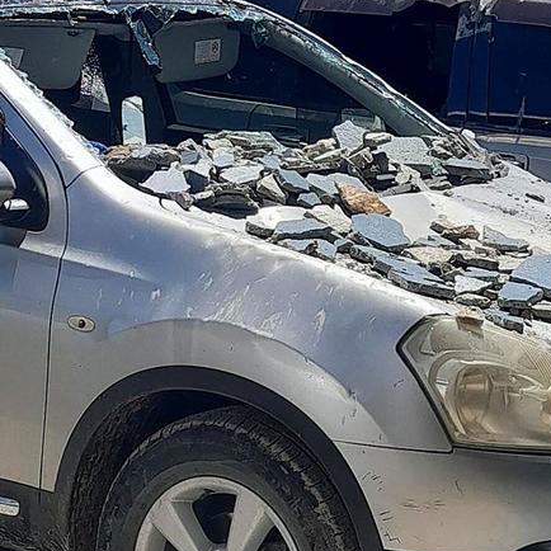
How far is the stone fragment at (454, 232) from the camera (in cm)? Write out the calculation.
Edge pixels: (430, 226), (479, 238)
Actual size ≈ 13.6 cm
Apparent size = √((479 - 430)² + (238 - 226)²) = 50 px
Focal length ≈ 1410 px
Distance from the camera = focal length · actual size / apparent size = 1410 · 13.6 / 50 = 383.5 cm
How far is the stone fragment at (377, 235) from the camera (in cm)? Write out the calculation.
Edge pixels: (351, 224), (410, 241)
Actual size ≈ 15.5 cm
Apparent size = √((410 - 351)² + (241 - 224)²) = 61 px
Distance from the camera = focal length · actual size / apparent size = 1410 · 15.5 / 61 = 358.3 cm
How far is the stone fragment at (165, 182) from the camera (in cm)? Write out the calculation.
Edge pixels: (141, 186), (189, 186)
Actual size ≈ 12.4 cm
Apparent size = 189 - 141 = 48 px
Distance from the camera = focal length · actual size / apparent size = 1410 · 12.4 / 48 = 364.2 cm
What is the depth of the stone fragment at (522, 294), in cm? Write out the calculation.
Edge pixels: (497, 295), (542, 295)
Actual size ≈ 10.7 cm
Apparent size = 542 - 497 = 45 px
Distance from the camera = focal length · actual size / apparent size = 1410 · 10.7 / 45 = 335.3 cm
